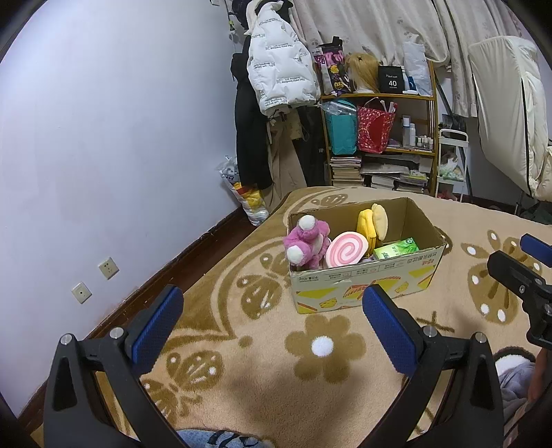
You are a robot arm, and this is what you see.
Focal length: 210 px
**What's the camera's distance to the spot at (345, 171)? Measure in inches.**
Around 46.6 in

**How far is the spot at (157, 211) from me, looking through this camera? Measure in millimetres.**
Around 988 mm

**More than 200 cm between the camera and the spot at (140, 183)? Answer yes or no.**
No

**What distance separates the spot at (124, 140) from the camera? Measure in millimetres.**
Around 762 mm

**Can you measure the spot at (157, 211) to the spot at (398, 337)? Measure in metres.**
Around 1.133 m

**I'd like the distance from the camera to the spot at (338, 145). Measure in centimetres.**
Around 110.3 cm

